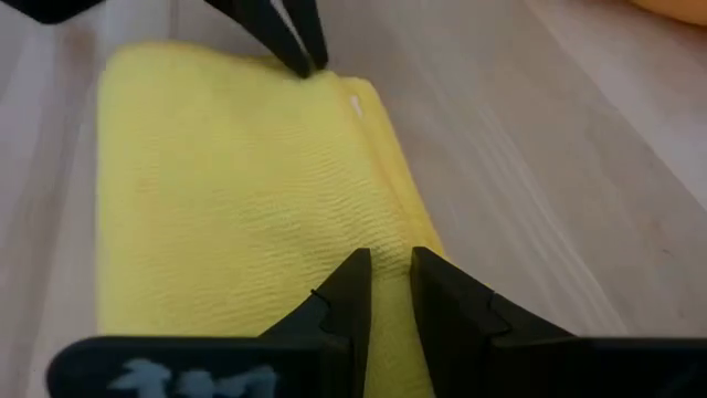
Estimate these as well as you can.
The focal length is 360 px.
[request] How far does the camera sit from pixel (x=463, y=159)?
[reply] It's roughly 14.4 cm from the lens.
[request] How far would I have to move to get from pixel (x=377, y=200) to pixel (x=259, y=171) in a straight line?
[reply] Around 4.5 cm.
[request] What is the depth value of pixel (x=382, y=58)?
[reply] Estimated at 17.7 cm.
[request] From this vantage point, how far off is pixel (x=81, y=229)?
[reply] 14.4 cm, roughly.
